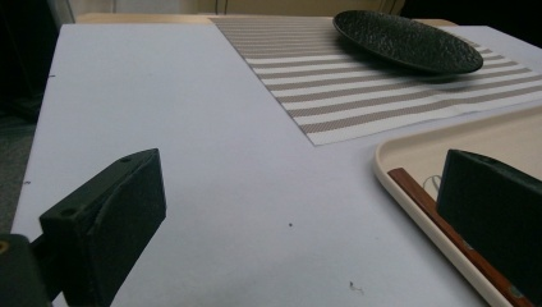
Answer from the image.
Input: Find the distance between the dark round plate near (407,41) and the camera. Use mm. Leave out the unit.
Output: 422
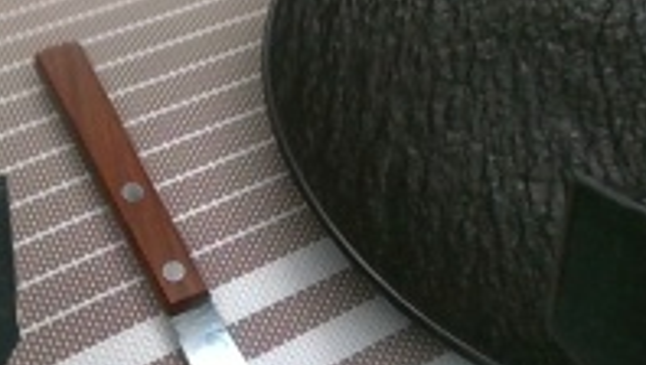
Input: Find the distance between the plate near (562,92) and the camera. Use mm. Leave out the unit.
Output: 251
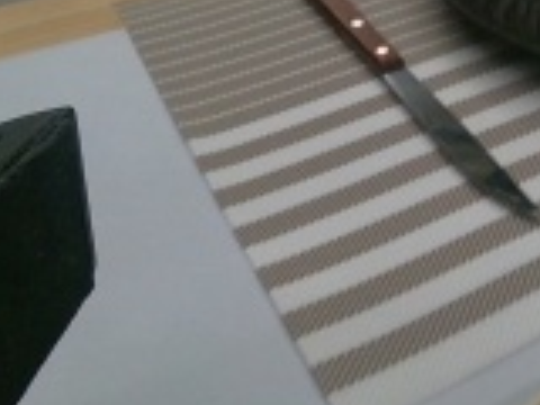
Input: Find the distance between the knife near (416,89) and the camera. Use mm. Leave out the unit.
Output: 322
